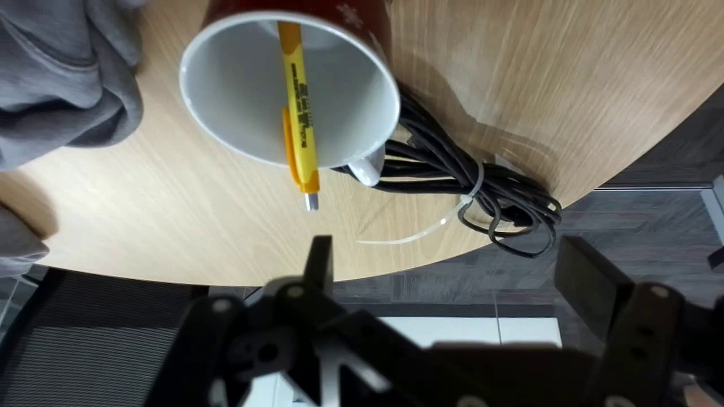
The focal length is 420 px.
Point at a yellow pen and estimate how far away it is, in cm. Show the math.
Location: (300, 107)
Edges: (283, 117), (311, 113)
Size in pixels = √((311 − 283)² + (117 − 113)²) = 28 px
Physical size ≈ 1.4 cm
Distance = focal length × physical size ÷ size in pixels = 420 × 1.4 ÷ 28 = 21.0 cm
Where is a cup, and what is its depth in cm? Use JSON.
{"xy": [240, 95], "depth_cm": 20.1}
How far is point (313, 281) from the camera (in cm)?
12.4
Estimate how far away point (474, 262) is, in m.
2.490
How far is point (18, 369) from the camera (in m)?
0.939
